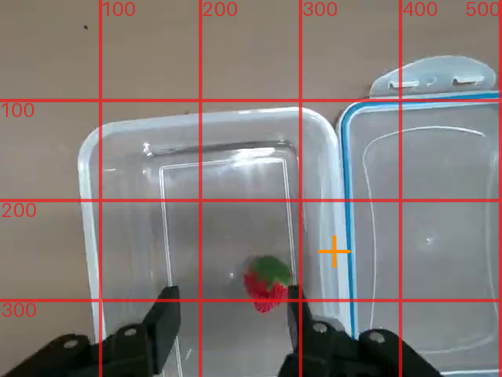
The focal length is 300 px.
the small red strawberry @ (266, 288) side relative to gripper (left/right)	Right
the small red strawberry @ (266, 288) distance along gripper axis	42 mm
